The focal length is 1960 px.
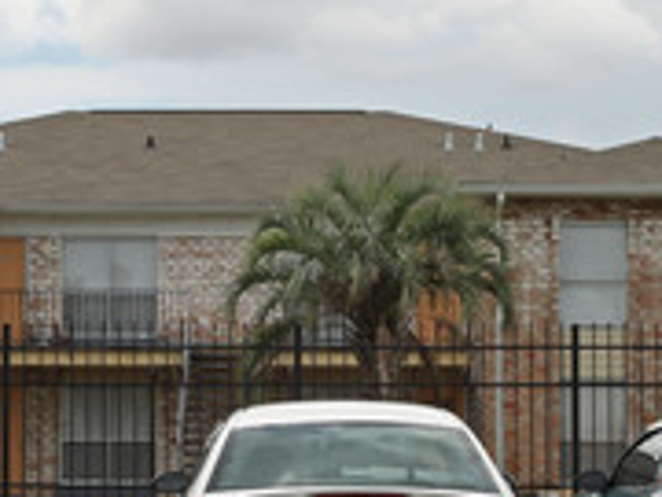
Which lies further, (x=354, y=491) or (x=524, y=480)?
(x=524, y=480)

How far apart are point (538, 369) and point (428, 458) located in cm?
2199

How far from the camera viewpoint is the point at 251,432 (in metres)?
9.54

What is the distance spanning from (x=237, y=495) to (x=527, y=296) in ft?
76.1

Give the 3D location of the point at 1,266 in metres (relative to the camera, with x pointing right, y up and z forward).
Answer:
(-5.48, -0.30, 32.36)

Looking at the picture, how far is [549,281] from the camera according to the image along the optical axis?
104 ft

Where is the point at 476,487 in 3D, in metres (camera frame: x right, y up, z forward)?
(0.67, -1.11, 9.11)

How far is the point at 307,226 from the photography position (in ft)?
90.8

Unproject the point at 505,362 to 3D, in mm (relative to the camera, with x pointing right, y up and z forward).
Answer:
(2523, -1657, 28600)

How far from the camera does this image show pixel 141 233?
3223cm

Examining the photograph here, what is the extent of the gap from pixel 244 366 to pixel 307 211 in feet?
7.94

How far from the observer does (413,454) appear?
945 cm

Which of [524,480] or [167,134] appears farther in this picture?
[167,134]

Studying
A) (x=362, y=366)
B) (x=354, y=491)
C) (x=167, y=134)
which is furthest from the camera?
(x=167, y=134)

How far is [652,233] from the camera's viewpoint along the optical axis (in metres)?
32.0

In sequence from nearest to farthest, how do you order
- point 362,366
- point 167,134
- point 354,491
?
point 354,491 < point 362,366 < point 167,134

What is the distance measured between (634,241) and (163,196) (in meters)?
7.65

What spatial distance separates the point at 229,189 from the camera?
3255 centimetres

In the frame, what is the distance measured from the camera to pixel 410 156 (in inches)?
1351

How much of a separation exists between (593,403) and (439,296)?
2798 millimetres

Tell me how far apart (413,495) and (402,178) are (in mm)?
19986

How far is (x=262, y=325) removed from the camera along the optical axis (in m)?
27.8

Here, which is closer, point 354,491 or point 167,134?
point 354,491
